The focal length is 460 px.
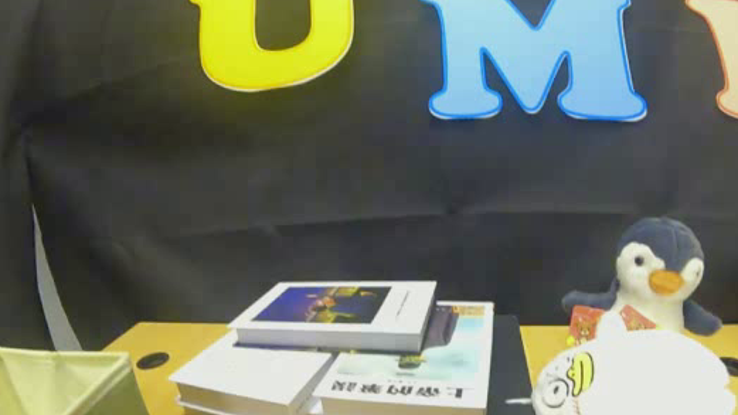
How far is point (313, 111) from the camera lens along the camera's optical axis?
2.562 feet

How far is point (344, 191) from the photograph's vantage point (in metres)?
0.788

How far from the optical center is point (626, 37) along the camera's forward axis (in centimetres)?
64.2

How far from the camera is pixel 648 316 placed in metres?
0.416

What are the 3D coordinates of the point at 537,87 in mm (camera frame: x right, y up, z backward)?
(257, 236, -695)

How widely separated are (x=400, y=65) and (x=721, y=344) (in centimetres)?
70.1

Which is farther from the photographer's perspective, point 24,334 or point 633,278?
point 24,334

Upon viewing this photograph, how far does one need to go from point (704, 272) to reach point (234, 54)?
92.8 centimetres

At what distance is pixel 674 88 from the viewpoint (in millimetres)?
630

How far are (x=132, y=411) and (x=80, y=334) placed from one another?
2.866 ft

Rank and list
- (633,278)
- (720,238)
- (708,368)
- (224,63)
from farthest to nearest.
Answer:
(224,63) > (720,238) > (633,278) > (708,368)

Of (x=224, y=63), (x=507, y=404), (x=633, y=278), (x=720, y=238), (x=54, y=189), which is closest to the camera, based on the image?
(x=507, y=404)

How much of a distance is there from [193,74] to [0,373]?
669 millimetres

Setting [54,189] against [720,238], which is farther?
[54,189]

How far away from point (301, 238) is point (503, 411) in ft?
1.711

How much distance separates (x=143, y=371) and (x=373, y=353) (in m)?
0.380

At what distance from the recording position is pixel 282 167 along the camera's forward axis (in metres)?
0.804

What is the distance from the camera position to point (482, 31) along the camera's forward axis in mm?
703

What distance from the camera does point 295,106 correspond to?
78.7cm

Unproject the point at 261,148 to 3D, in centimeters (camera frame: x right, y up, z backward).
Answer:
(-18.7, 12.7, -80.7)

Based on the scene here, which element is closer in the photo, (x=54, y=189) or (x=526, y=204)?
(x=526, y=204)

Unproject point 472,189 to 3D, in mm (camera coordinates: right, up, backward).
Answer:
(164, 39, -742)

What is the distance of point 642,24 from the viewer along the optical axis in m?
0.632
